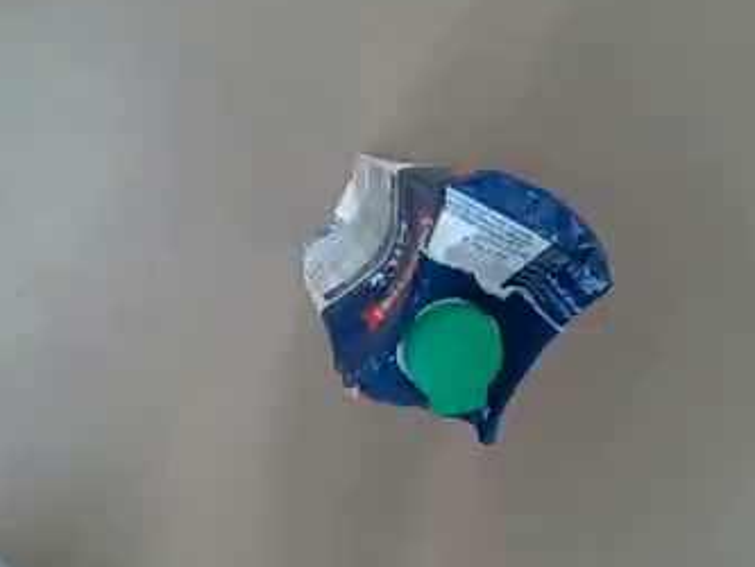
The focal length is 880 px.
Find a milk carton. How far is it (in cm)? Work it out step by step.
Location: (452, 307)
Edges: (378, 399), (512, 176)
Span in pixels = sqrt((512 - 378)^2 + (399 - 176)^2) = 260 px
Real span ≈ 8.6 cm
Distance = focal length * real span / span in pixels = 880 * 8.6 / 260 = 29.1 cm
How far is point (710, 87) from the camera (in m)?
0.465
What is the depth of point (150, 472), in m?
0.472
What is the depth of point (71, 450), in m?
0.463
